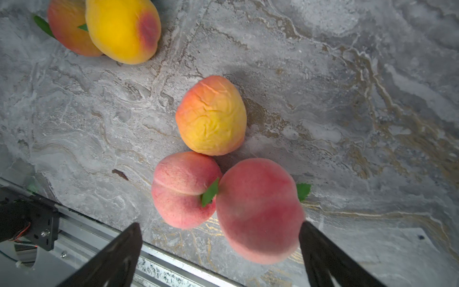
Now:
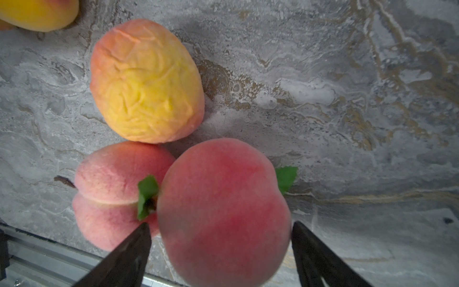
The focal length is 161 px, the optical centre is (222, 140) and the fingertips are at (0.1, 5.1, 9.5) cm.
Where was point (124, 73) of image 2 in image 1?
[209, 112]
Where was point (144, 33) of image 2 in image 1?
[220, 87]
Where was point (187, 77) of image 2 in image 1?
[242, 115]
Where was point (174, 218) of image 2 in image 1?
[234, 205]
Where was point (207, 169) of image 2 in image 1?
[257, 178]
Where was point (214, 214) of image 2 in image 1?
[262, 206]
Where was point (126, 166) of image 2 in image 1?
[197, 169]
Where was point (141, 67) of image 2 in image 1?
[219, 110]
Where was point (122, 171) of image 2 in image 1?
[195, 172]
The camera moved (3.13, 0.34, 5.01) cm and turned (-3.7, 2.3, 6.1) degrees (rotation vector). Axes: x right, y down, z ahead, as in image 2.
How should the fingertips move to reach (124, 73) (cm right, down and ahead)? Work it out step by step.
In image 1: (209, 112)
Lens distortion: small
Without the rotation = (209, 112) rotated by (3.7, -2.3, -6.1) degrees = (199, 103)
Parallax in x = 199 − 124 = 75 px
Pixels from centre = 199 − 222 = -23 px
Depth = (focal length × move right − pixels from centre × move ahead) / parallax = (161 × 3.13 − (-23) × 5.01) / 75 = (503.93 − (-115.23)) / 75 = 619.16 / 75 = 8.3 cm
Right of the camera ≈ -5.0 cm
Down from the camera ≈ -3.2 cm
From the fingertips = (right, down, depth) − fingertips = (-5.0, -3.2, 8.3) − (0.1, 5.1, 9.5) = (-5.1, -8.3, -1.2) cm
Between the fingers? no
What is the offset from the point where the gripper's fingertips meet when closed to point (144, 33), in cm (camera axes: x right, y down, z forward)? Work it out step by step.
In image 1: (220, 87)
Lens distortion: small
Without the rotation = (220, 87) rotated by (3.7, -2.3, -6.1) degrees = (207, 76)
Parallax in x = 207 − 144 = 63 px
Pixels from centre = 207 − 222 = -15 px
Depth = (focal length × move right − pixels from centre × move ahead) / parallax = (161 × 3.13 − (-15) × 5.01) / 63 = (503.93 − (-75.15)) / 63 = 579.08 / 63 = 9.2 cm
Right of the camera ≈ -4.5 cm
Down from the camera ≈ -5.7 cm
From the fingertips = (right, down, depth) − fingertips = (-4.5, -5.7, 9.2) − (0.1, 5.1, 9.5) = (-4.6, -10.8, -0.3) cm
Between the fingers? no
